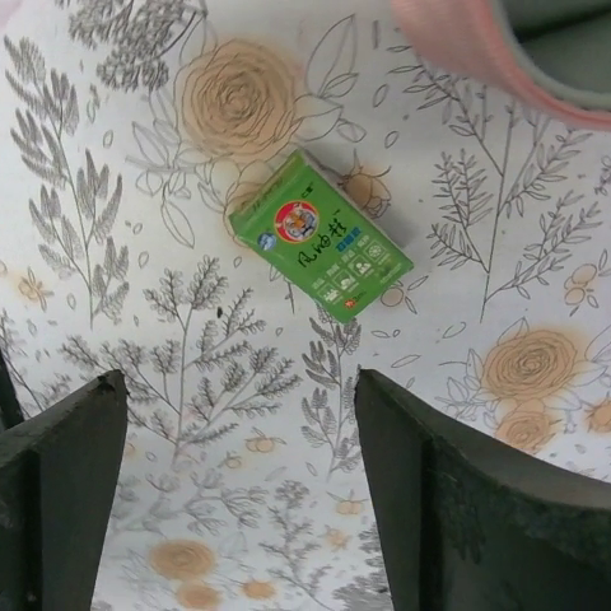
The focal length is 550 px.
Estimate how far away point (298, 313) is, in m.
0.23
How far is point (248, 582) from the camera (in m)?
0.34
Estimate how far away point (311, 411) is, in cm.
26.1
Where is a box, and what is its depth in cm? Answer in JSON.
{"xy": [299, 223], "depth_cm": 18.9}
